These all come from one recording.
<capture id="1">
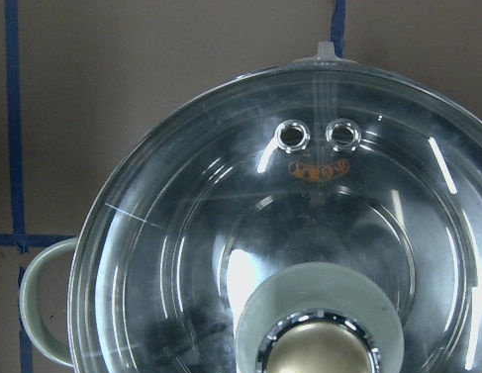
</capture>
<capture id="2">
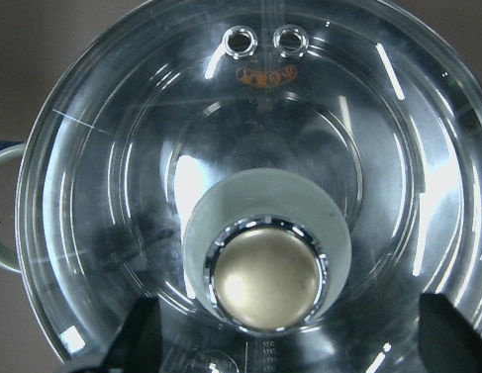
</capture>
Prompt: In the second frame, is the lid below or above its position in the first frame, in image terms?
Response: above

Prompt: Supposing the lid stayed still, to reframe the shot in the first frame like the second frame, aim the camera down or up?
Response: down

